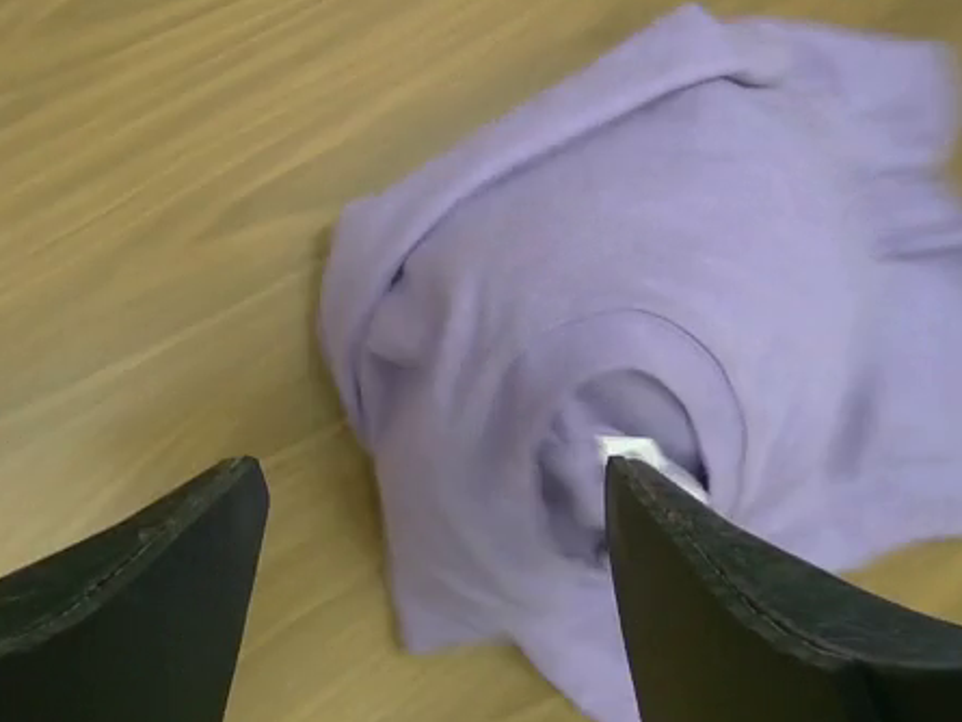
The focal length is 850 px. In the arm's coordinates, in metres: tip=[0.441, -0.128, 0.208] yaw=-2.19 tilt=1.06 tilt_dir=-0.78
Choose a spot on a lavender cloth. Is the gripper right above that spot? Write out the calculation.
Lavender cloth: at (640, 191)
Where the gripper would land: (318, 494)
Gap right in the image: about 0.110 m
Gap up in the image: about 0.111 m
Image right, in the arm's axes = (cos(yaw), sin(yaw)) = (cos(-2.19), sin(-2.19)) = (-0.580, -0.814)
Image up, in the arm's axes = (-sin(yaw), cos(yaw)) = (0.814, -0.580)
Move = gap right * image right + gap up * image up = 0.110 * (-0.580, -0.814) + 0.111 * (0.814, -0.580) = (0.027, -0.154) m
Target = tip + move = (0.441, -0.128) + (0.027, -0.154) = (0.468, -0.282) m
Length of the move = sqrt(0.027^2 + (-0.154)^2) = 0.156 m
Lined up (within 0.02 m)? 0.156 >= 0.02, so no
